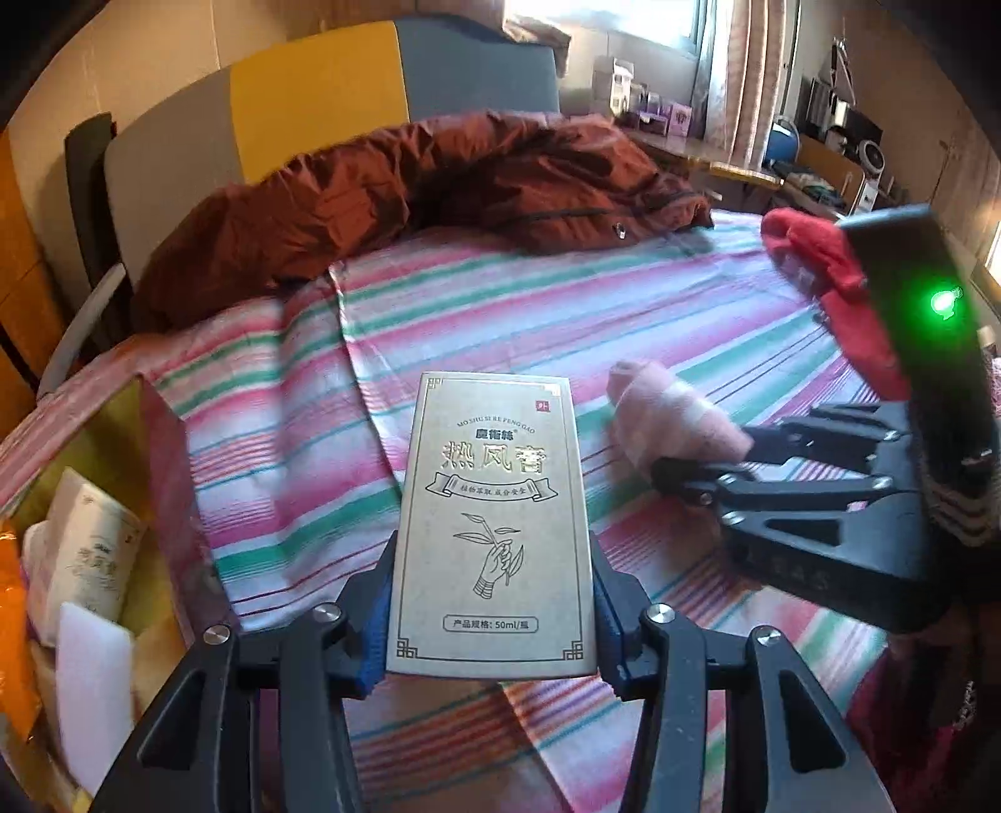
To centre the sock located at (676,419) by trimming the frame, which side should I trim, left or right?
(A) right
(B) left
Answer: B
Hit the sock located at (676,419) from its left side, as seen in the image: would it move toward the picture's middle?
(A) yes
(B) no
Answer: B
